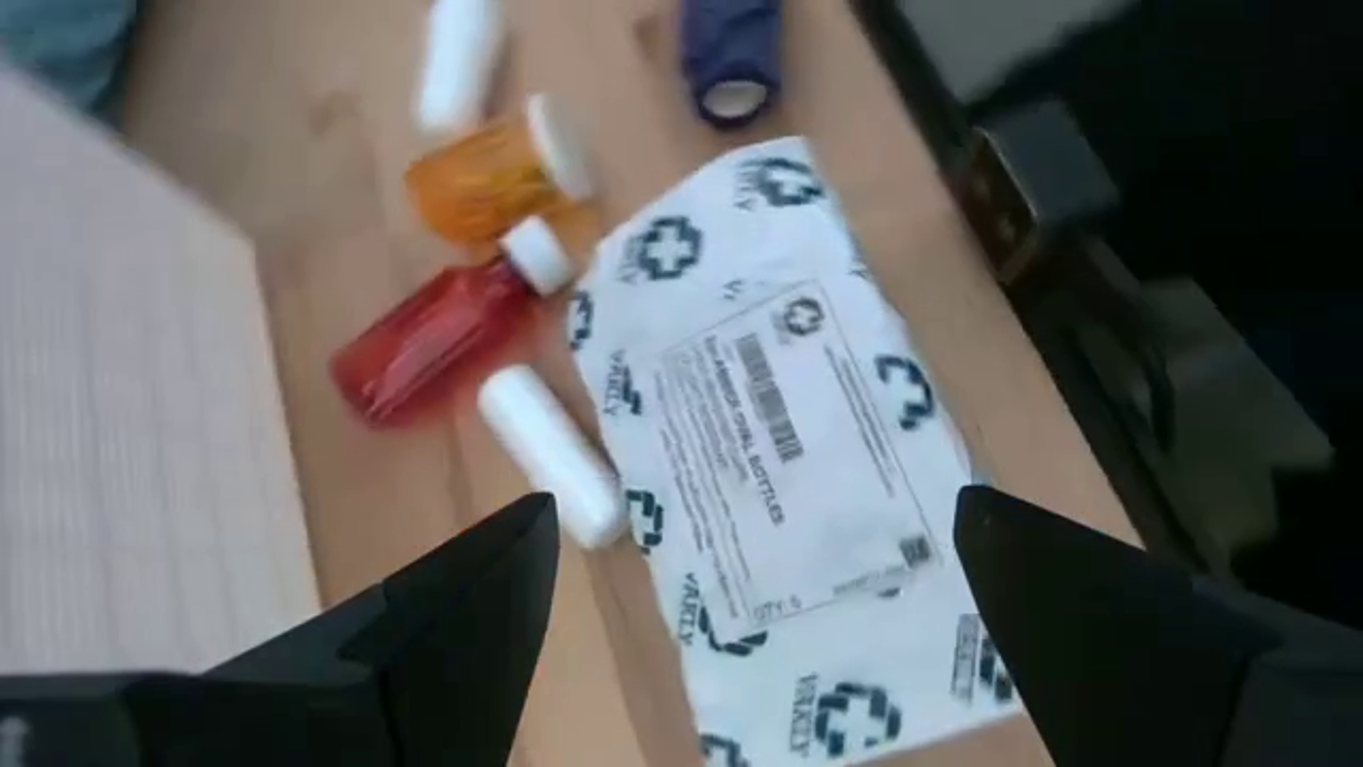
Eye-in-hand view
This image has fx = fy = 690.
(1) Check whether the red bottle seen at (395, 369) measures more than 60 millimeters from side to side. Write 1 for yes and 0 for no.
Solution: 0
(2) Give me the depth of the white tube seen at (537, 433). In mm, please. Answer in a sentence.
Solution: From the lens, the white tube seen at (537, 433) is about 257 millimeters away.
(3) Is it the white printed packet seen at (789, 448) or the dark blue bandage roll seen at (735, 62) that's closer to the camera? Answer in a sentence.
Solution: For the white printed packet seen at (789, 448) versus the dark blue bandage roll seen at (735, 62), closer to the camera is the white printed packet.
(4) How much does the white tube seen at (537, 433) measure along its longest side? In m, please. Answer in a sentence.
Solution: At full length, the white tube seen at (537, 433) measures close to 0.078 meters.
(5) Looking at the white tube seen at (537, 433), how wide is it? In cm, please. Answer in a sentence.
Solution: The breadth of the white tube seen at (537, 433) is about 2.6 centimeters.
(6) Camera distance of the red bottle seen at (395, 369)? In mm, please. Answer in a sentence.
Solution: The depth of the red bottle seen at (395, 369) is 273 millimeters.
